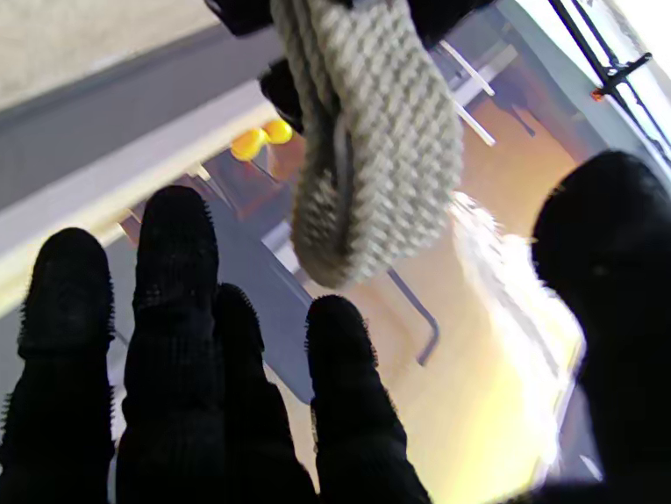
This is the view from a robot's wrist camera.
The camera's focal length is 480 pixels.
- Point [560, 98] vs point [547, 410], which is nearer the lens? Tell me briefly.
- Going with point [547, 410].
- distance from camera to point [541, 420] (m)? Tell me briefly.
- Roughly 0.638 m.
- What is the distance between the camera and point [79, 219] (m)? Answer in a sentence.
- It's roughly 0.381 m from the lens.
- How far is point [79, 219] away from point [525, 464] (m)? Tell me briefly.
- Close to 0.557 m.
